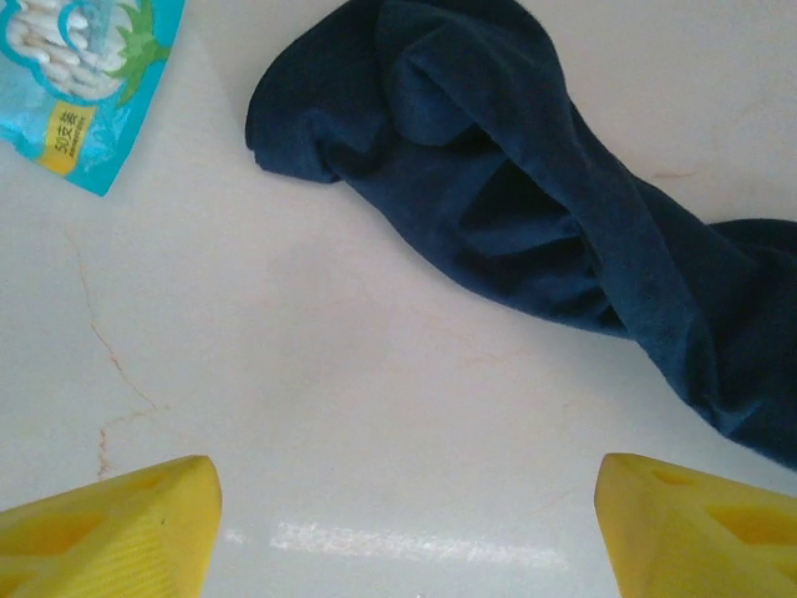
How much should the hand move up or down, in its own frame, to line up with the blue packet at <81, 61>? 7.3 centimetres up
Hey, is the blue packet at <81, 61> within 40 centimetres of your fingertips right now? yes
